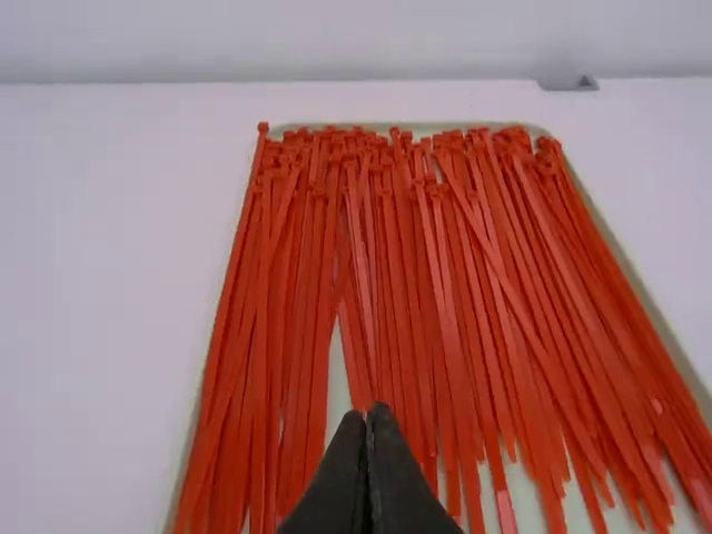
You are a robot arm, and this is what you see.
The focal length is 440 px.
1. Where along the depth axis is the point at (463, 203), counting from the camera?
The distance between the lens and the point at (463, 203) is 32.1cm.
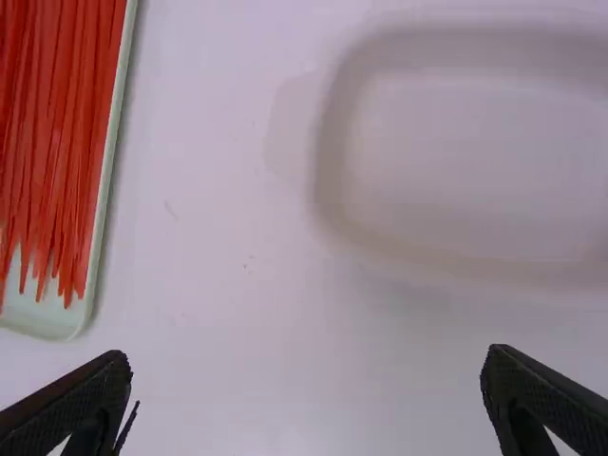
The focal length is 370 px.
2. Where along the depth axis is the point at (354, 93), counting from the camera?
The distance between the lens and the point at (354, 93) is 24.7cm.
